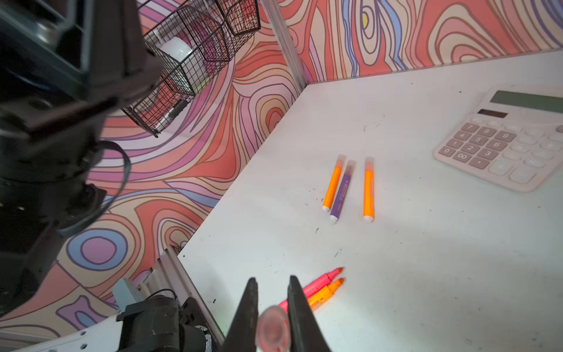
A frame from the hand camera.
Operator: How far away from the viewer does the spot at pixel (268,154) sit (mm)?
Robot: 612 mm.
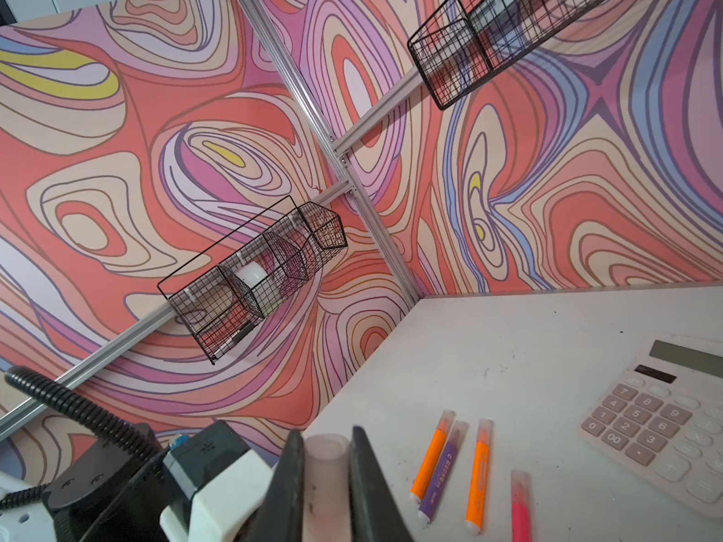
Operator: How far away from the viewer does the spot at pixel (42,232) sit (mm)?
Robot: 488 mm.
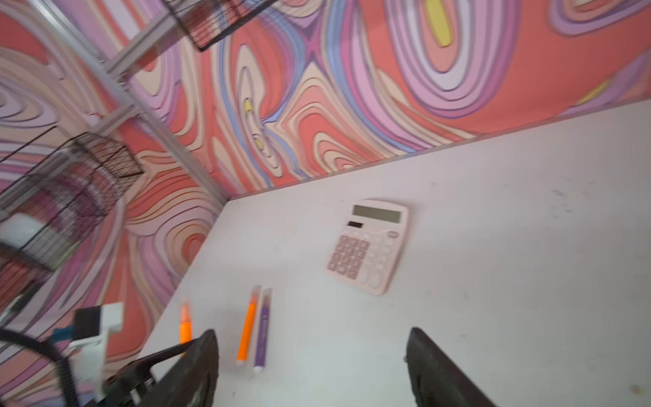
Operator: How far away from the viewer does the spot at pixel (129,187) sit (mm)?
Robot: 634 mm.
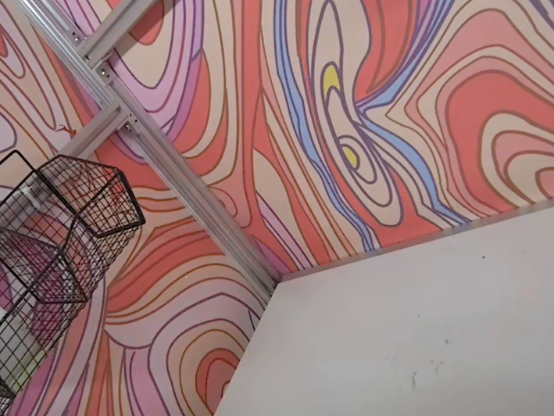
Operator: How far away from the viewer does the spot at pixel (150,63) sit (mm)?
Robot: 771 mm.
